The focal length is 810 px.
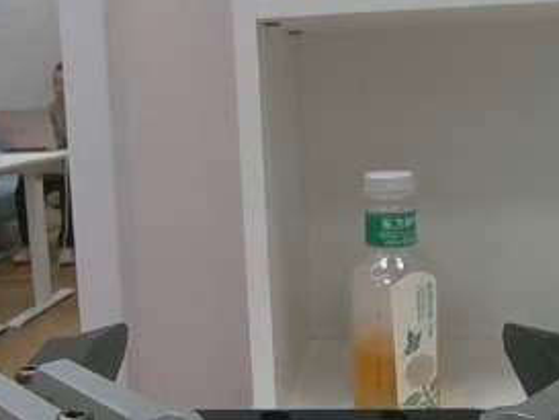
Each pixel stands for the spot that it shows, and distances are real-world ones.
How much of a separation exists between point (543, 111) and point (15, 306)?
3458 millimetres

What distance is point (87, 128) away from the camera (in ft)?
2.90

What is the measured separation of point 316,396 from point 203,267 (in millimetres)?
233

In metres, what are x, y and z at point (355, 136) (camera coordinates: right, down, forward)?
(0.080, -0.078, 0.847)

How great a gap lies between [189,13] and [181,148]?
0.15 metres

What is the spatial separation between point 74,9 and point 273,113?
12.62 inches

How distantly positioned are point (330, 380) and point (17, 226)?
4.64 metres

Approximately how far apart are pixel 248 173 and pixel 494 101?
32.4cm

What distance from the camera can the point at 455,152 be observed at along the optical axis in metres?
0.83

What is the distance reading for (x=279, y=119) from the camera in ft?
2.33

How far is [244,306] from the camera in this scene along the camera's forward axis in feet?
2.95

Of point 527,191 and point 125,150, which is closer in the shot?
point 527,191

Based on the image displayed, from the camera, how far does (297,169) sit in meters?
0.83

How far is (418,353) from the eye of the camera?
25.19 inches

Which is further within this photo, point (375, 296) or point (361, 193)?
point (361, 193)

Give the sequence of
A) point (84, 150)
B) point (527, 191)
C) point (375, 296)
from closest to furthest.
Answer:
point (375, 296) → point (527, 191) → point (84, 150)

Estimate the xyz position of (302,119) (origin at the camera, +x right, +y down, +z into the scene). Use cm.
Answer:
(2.4, -9.5, 84.5)

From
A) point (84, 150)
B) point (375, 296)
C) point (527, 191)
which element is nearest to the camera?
point (375, 296)

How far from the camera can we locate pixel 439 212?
2.783ft

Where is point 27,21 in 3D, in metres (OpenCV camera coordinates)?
(-1.997, -1.496, 6.290)

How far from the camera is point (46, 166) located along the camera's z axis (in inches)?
150.53

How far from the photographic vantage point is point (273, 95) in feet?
2.21
